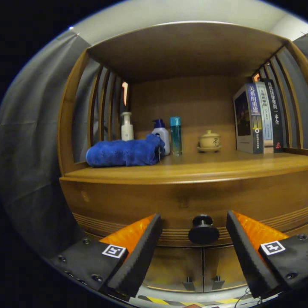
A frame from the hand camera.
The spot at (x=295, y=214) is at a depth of 11.2 centimeters.
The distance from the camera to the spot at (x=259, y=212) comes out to 13.8 centimeters.
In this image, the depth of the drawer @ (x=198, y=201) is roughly 16.4 centimeters.
